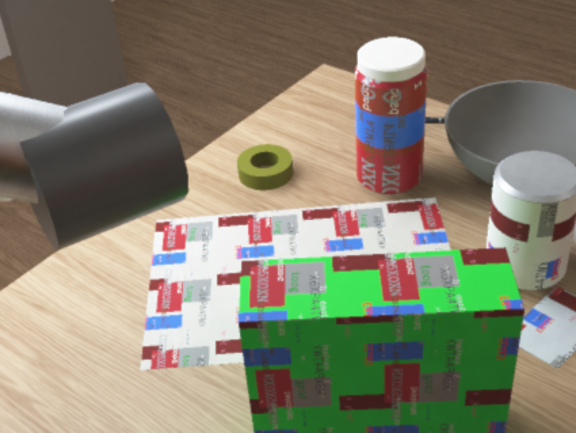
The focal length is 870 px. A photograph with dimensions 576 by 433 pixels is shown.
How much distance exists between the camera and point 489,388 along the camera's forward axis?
623 mm

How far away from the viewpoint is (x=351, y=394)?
627mm

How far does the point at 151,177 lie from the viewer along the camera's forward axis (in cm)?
50.1

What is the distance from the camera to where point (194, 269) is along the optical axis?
2.817 ft

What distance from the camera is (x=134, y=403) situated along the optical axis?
73.1 centimetres

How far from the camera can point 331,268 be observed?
616 millimetres

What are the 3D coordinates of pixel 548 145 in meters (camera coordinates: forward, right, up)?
(0.971, 0.287, 0.077)

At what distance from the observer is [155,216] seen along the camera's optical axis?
0.929m

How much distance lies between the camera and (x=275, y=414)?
2.103 ft

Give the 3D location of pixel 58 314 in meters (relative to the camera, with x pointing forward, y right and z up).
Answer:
(0.821, -0.219, -0.093)

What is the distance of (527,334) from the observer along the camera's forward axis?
76.4 centimetres
